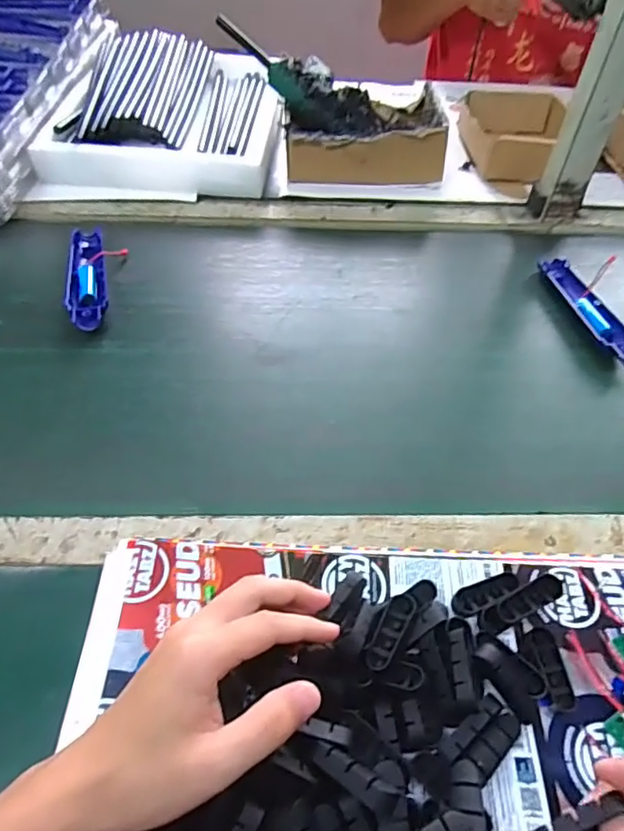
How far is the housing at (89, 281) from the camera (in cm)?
58.1
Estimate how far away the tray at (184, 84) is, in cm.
78.6
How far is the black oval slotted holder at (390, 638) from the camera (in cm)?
32.6
